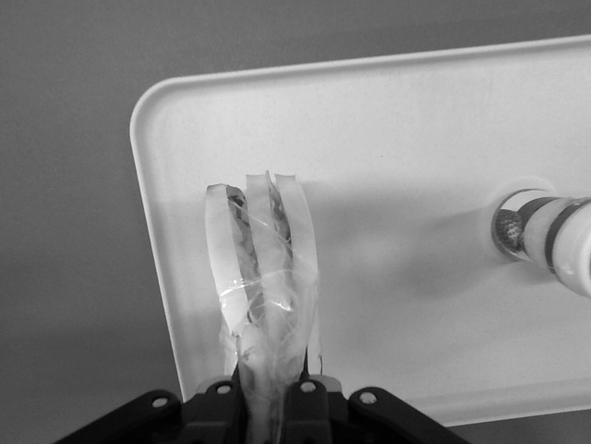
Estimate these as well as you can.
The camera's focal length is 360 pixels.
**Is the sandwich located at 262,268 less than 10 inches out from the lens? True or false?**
True.

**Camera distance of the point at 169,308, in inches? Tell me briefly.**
The depth is 9.7 inches.

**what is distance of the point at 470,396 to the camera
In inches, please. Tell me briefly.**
11.0 inches, roughly.

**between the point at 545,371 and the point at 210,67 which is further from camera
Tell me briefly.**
The more distant is the point at 545,371.

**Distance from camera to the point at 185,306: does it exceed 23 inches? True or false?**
False.

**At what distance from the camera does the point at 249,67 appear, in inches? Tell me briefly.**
The depth is 8.9 inches.

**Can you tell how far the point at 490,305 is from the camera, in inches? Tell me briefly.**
10.4 inches, roughly.

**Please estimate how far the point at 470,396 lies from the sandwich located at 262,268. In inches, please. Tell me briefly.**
9.1 inches or so.

